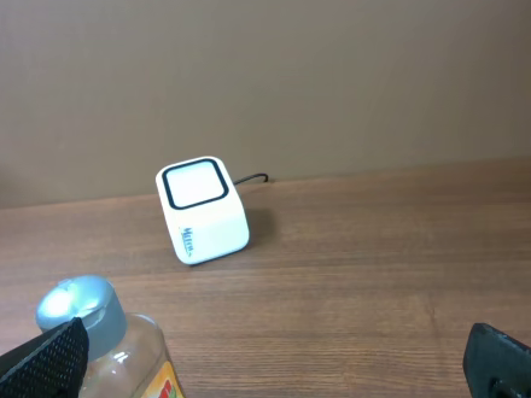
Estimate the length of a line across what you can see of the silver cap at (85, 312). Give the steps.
Physical span ≈ 3.5 cm
Opposite edges: (51, 291), (123, 335)
Apparent span = sqrt((123 - 51)^2 + (335 - 291)^2) = 84 px
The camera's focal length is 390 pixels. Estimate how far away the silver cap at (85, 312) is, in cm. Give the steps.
Distance = focal length * physical span / apparent span = 390 * 3.5 / 84 = 16.2 cm
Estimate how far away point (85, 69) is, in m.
0.585
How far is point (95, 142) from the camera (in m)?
0.641
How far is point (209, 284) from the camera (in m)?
0.423
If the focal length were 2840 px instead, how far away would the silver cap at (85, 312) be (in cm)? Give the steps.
Distance = focal length * physical span / apparent span = 2840 * 3.5 / 84 = 118.3 cm
